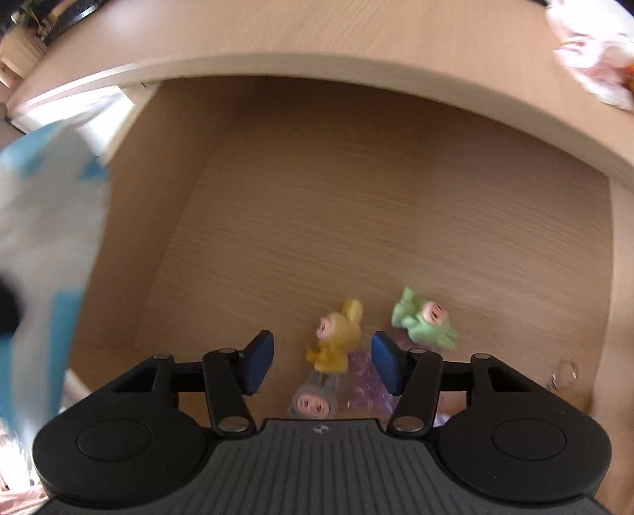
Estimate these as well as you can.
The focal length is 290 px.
For this image, determine the depth of the open wooden drawer at <357, 198>. Roughly is fine.
Answer:
The open wooden drawer at <357, 198> sits 212 millimeters from the camera.
